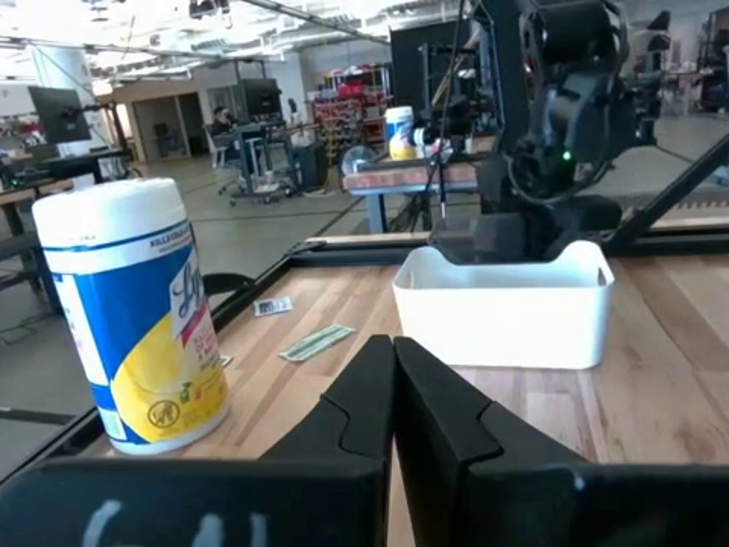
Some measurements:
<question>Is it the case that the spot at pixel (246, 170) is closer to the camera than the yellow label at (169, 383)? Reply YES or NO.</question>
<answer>NO</answer>
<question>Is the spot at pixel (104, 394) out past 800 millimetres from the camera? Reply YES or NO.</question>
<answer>NO</answer>
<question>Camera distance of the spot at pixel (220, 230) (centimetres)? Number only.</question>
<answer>408.3</answer>
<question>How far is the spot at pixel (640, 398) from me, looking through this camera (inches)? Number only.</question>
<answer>15.2</answer>
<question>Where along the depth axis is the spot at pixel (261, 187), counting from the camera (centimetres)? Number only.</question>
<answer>490.0</answer>
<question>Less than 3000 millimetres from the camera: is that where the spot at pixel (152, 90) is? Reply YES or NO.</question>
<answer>NO</answer>
